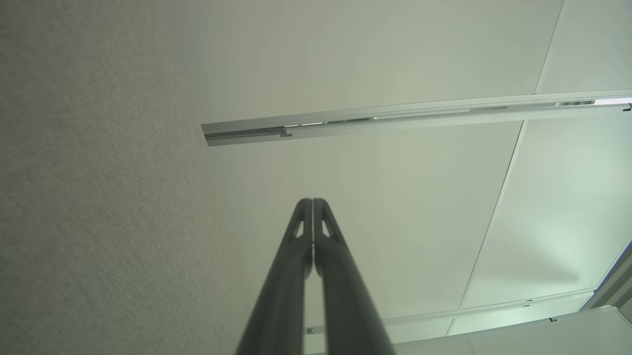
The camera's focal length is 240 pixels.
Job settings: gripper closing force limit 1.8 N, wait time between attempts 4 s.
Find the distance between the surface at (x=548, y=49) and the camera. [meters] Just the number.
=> 0.682
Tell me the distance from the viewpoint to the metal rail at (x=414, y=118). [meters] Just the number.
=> 0.754
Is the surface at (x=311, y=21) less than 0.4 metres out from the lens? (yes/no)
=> No
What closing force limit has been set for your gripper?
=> 1.8 N
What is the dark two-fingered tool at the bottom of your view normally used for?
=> It is used for grasping and holding objects.
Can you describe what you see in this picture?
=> A dark two-fingered gripper points toward large pale panels with metal strips running between them, next to a textured grey-beige surface on the left.
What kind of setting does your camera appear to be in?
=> Indoors, facing plain pale panels
